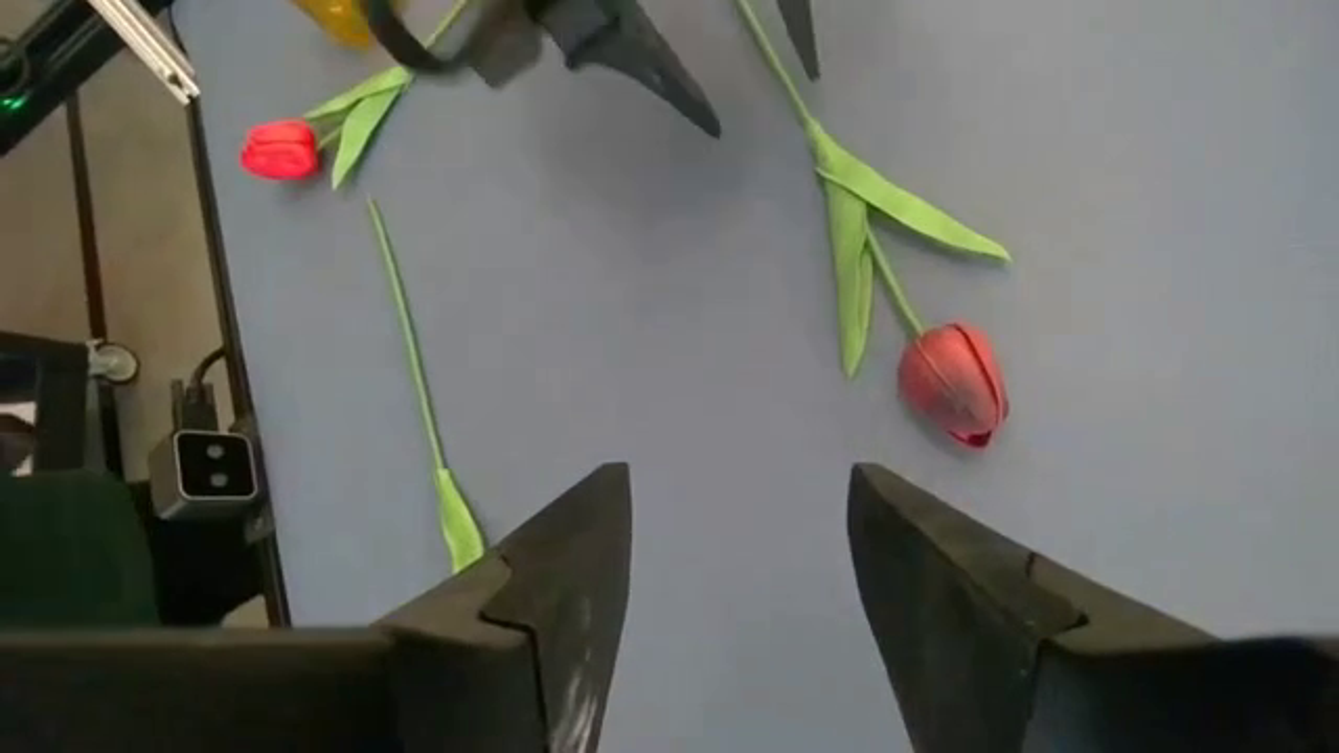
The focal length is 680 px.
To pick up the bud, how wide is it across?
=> ~4.4 cm
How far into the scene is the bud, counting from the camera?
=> ~25.6 cm
